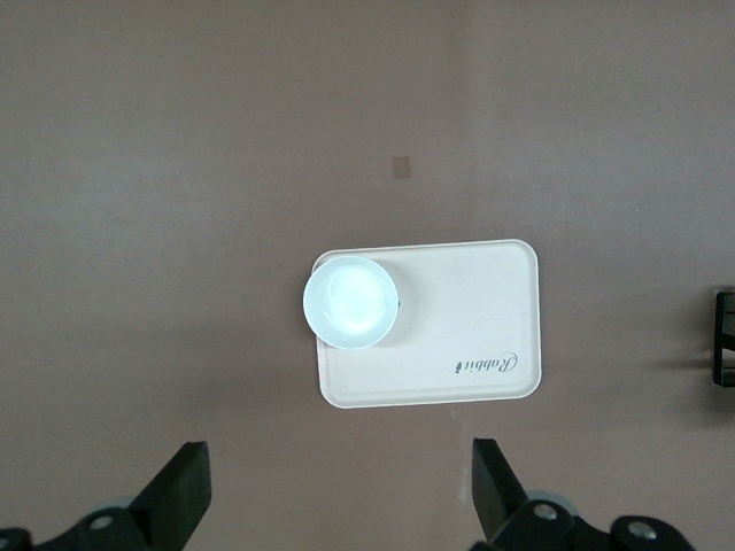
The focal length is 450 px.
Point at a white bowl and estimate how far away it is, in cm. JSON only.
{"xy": [350, 295], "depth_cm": 59.3}
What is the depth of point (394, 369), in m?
0.62
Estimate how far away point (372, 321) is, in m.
0.59
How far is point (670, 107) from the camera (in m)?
0.59
